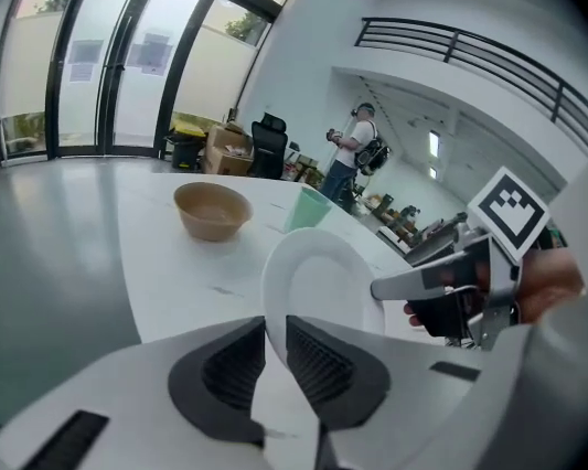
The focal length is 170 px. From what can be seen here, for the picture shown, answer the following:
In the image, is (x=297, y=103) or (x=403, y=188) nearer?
(x=297, y=103)

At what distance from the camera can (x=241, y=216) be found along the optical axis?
26.0 centimetres

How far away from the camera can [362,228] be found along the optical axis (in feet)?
2.04

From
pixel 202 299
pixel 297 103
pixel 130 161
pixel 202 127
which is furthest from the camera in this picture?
pixel 297 103

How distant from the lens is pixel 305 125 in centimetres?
266.1

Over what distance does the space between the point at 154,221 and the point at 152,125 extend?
2585mm

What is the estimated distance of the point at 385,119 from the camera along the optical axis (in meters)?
3.83

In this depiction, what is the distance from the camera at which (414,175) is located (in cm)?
474.2

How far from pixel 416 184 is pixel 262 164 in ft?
17.85

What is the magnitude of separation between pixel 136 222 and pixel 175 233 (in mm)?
64

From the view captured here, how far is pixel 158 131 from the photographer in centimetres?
161.6

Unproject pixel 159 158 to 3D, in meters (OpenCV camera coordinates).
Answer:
(-1.921, -1.134, 1.844)

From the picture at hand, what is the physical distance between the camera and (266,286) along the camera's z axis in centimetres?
11.2

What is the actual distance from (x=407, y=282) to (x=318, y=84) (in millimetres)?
3321

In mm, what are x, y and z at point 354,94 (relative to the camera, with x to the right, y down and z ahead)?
(1302, -2856, 2758)

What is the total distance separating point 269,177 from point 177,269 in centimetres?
183.8

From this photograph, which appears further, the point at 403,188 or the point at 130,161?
the point at 403,188

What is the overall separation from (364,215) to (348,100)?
10.514 ft

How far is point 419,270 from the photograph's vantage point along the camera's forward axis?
139 millimetres

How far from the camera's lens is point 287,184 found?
0.62m

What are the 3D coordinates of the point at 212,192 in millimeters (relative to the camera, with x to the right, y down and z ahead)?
(-138, -74, 260)

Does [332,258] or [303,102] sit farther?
[303,102]

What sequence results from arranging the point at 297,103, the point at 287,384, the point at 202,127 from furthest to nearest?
1. the point at 297,103
2. the point at 202,127
3. the point at 287,384
